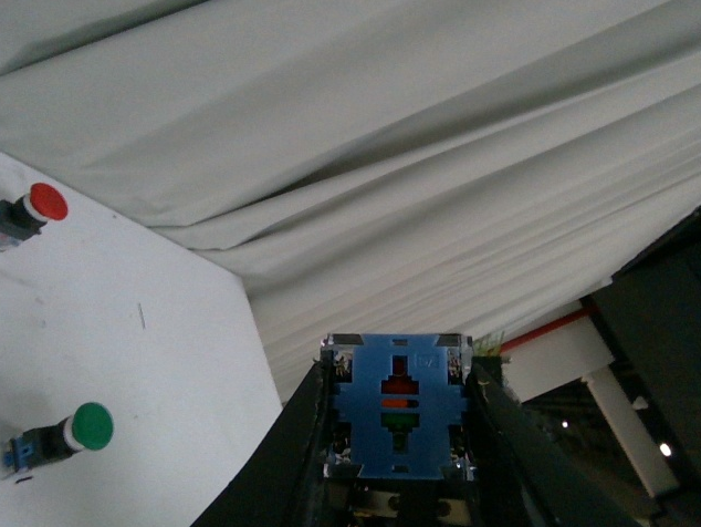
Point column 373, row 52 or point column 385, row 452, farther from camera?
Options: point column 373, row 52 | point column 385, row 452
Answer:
point column 373, row 52
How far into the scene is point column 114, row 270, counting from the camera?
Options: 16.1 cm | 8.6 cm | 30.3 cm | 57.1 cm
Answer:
57.1 cm
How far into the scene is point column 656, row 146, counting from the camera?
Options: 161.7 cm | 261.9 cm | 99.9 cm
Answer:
99.9 cm
